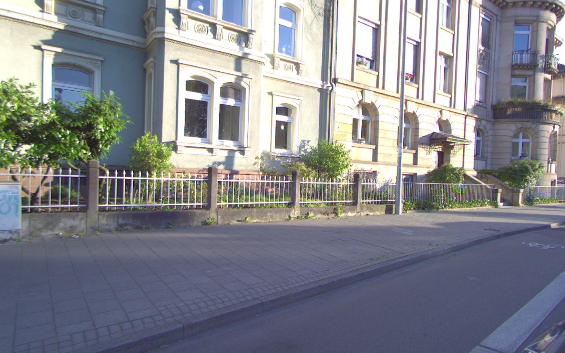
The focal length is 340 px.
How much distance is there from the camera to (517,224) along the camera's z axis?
11269 mm

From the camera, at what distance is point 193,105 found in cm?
1768

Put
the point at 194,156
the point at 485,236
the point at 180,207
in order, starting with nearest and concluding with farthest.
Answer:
the point at 180,207
the point at 485,236
the point at 194,156

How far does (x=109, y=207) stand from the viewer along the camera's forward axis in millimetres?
7237

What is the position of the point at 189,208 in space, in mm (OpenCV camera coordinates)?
(-2177, 721, 7826)

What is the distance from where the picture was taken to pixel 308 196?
10.6 meters

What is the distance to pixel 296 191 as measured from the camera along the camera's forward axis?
9.68 meters

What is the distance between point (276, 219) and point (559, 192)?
22202 mm

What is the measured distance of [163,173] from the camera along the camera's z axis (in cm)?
850

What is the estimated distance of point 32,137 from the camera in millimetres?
6476

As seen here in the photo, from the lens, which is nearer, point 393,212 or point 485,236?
point 485,236

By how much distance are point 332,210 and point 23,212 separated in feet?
25.4

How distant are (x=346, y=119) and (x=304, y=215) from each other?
7679mm

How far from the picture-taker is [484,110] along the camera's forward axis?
24.4 m

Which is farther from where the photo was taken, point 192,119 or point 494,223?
point 192,119

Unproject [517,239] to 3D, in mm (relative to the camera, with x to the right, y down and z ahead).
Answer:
(5991, 1545, 9114)

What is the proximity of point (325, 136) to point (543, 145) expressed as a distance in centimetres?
1879

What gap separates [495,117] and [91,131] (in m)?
26.4

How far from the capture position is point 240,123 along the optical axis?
453 inches

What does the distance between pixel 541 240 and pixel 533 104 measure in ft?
65.0

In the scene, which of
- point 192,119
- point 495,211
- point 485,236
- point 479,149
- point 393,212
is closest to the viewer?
point 485,236

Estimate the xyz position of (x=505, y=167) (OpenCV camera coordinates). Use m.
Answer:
(12.98, -0.51, 20.87)

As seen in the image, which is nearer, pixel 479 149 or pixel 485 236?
pixel 485 236
